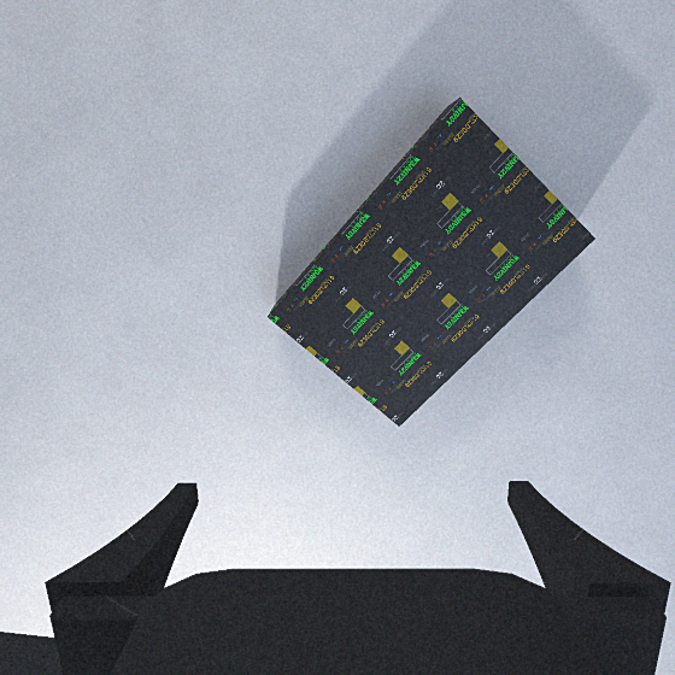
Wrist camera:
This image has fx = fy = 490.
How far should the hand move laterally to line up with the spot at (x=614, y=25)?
right 0.190 meters
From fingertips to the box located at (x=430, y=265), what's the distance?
0.245 meters
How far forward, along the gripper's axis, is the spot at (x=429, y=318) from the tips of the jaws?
0.236 meters
